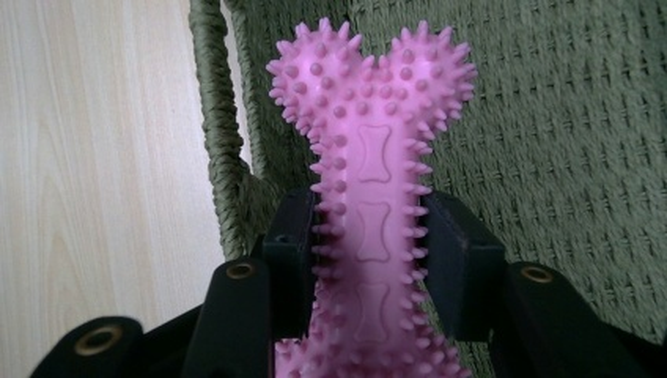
Q1. How distant is the pink toy located at (370,150) from the surface at (326,126)?
A1. I'd say 0.012 m.

Q2. distance camera the pink toy located at (370,150)
A2. It's 0.079 m away.

Q3. How far from the surface at (527,60) is the surface at (595,79)?
A3. I'd say 0.041 m.

Q4. Given the surface at (348,202) and the surface at (595,79), return the one closer to the camera.
A4. The surface at (348,202), by the look of it.

Q5. closer to camera: the surface at (326,126) or the surface at (623,218)?
A5. The surface at (326,126) is nearer the lens.

Q6. Tell me how far into the scene the surface at (527,60) sits, measured from the camera.
A6. Looks like 0.212 m.

